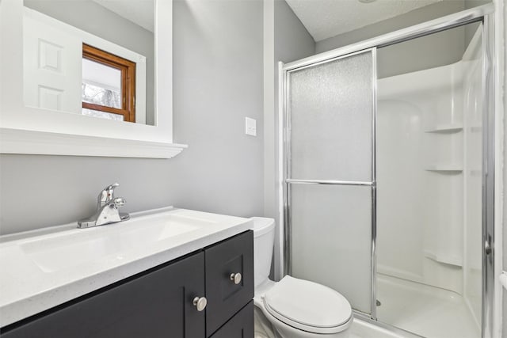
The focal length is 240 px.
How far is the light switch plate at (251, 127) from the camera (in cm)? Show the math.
Edges: (250, 117), (250, 135)
Actual size ≈ 12.1 cm
Size in the image = 135 − 117 = 18 px
Distance from the camera = focal length × actual size ÷ size in the image = 240 × 12.1 ÷ 18 = 161.3 cm
